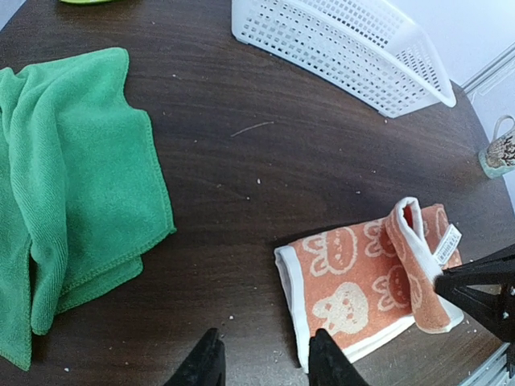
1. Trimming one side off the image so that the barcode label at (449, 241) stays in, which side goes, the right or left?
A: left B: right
A
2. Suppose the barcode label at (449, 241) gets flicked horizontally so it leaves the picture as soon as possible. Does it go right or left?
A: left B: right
B
